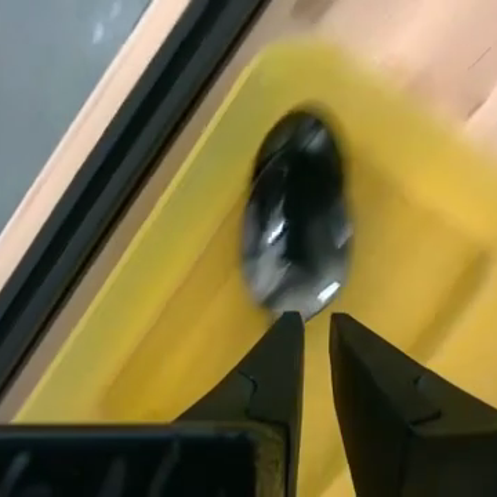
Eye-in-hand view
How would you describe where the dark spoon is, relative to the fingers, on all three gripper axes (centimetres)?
0.1 cm to the left; 0.1 cm up; 7.2 cm forward
